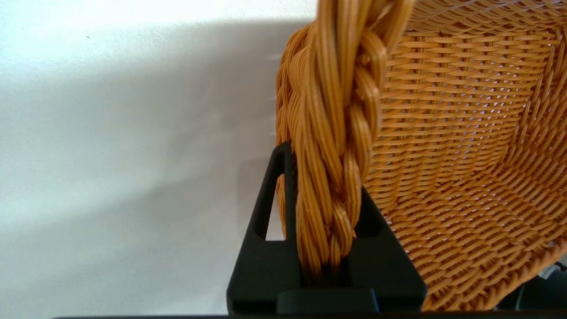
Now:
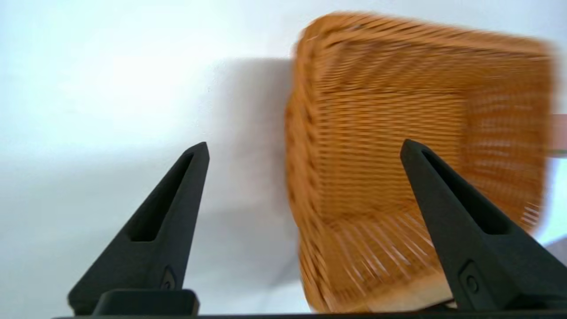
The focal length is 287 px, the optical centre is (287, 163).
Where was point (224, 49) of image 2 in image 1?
out of view
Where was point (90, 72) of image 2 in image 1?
out of view
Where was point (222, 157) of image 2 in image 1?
[146, 152]
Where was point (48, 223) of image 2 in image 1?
out of view
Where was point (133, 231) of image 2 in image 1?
on the gripper
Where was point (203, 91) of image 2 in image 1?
[83, 31]
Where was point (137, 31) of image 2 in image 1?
out of view
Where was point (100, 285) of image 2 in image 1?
on the gripper
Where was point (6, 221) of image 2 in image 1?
out of view
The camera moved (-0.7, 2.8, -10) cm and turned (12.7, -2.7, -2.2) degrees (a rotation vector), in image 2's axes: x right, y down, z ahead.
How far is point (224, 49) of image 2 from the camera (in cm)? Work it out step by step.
Same point in image 1: out of view, so can't triangulate
Depth by eye ≈ 22.4 cm
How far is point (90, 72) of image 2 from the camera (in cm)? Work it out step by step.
Same point in image 1: out of view, so can't triangulate
Depth by eye ≈ 18.8 cm
